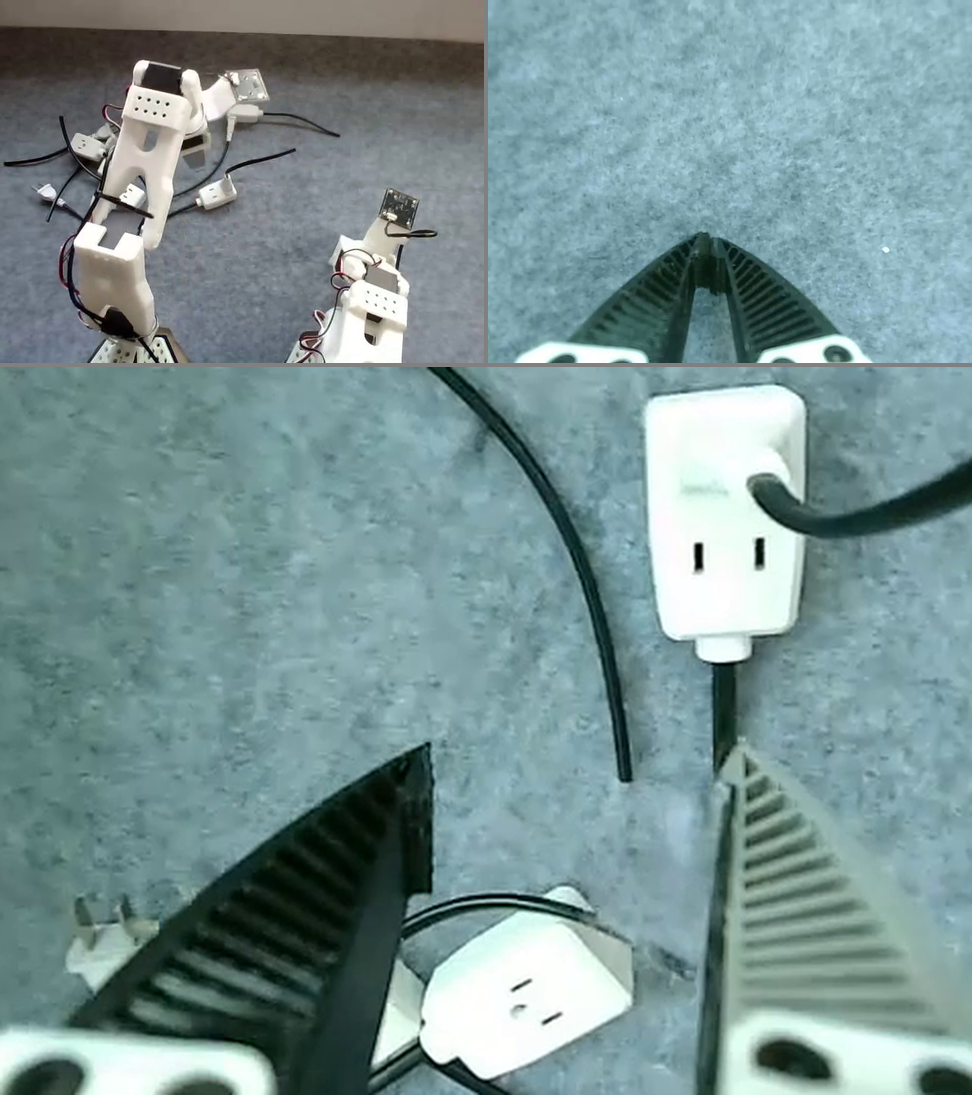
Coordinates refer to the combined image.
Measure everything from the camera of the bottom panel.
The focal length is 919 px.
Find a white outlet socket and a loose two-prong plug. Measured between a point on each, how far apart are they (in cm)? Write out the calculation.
White outlet socket: at (724, 545), depth ≈ 17.9 cm
Loose two-prong plug: at (101, 937), depth ≈ 26.6 cm
Gap across the image ≈ 18.8 cm
Depth gap = 26.6 − 17.9 = 8.7 cm
Distance = √(gap across the image² + depth gap²) = √(18.8² + 8.7²) = 20.7 cm
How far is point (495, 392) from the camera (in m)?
0.20
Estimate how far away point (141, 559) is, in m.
0.22
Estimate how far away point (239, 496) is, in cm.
21.3
